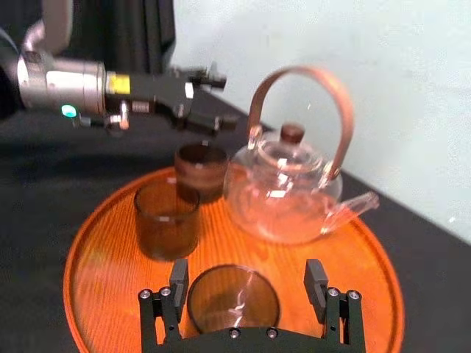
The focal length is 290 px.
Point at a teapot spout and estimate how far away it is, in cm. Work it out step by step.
Location: (350, 209)
Opposite edges: (324, 222), (377, 196)
Size in pixels = sqrt((377 - 324)^2 + (222 - 196)^2) = 59 px
Actual size: about 6.3 cm
Distance from the camera = focal length * actual size / size in pixels = 290 * 6.3 / 59 = 31.0 cm
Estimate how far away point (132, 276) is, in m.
0.28
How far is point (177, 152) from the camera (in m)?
0.38
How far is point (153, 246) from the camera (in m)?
0.29
